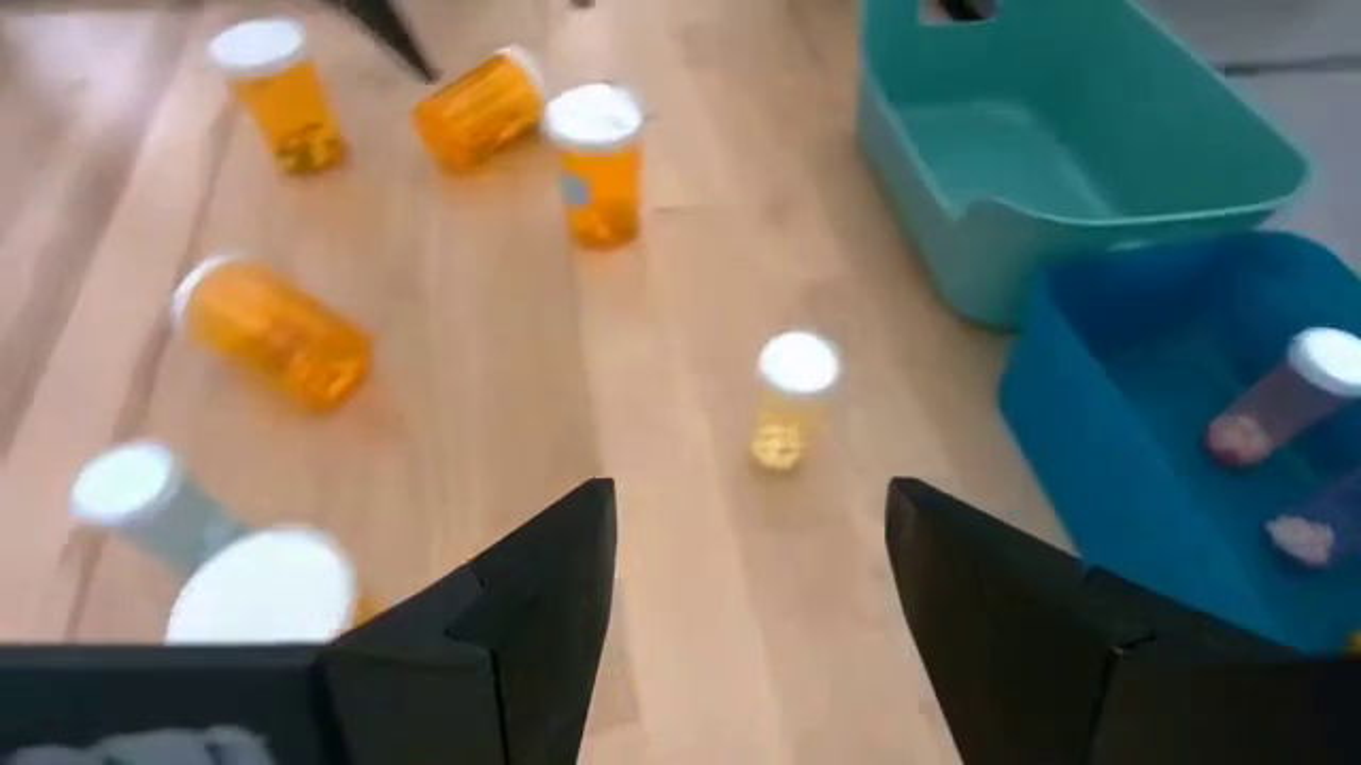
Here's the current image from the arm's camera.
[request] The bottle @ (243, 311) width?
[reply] 3.7cm
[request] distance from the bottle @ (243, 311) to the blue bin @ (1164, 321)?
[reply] 39.5cm
